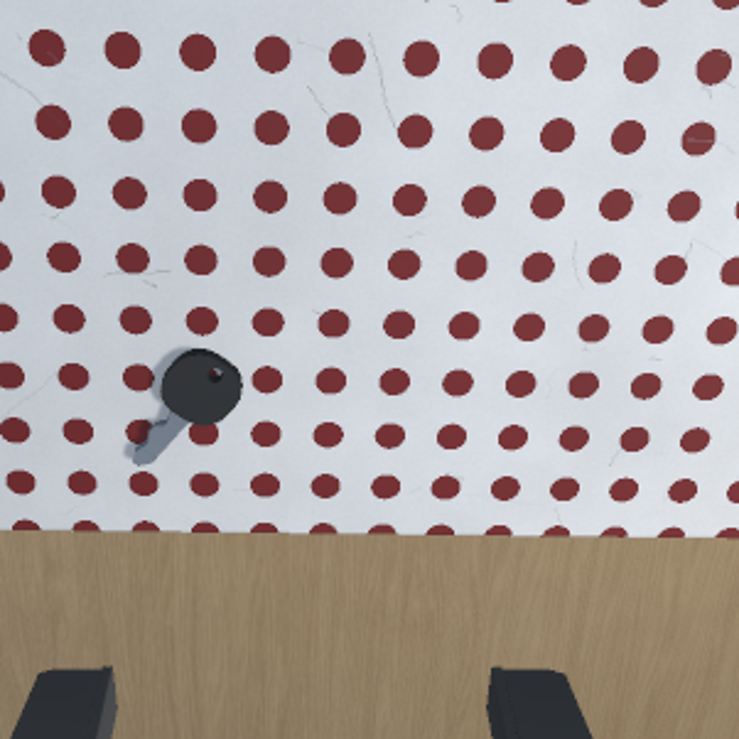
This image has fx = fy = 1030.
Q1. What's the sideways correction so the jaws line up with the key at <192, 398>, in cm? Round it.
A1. Left: 3 cm

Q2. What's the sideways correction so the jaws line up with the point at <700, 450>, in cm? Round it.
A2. Right: 11 cm

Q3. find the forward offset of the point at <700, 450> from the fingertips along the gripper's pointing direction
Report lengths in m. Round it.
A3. 0.14 m

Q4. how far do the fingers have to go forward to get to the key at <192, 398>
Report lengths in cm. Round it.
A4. 14 cm

